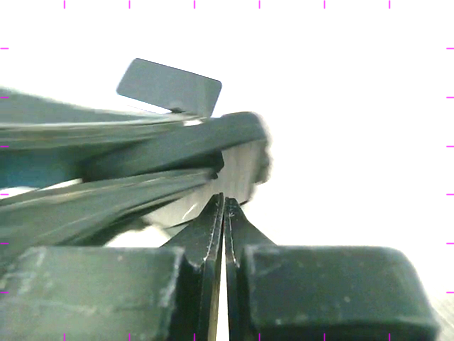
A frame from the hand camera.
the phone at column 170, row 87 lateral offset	left 7.7 cm
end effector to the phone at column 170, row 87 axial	24.8 cm
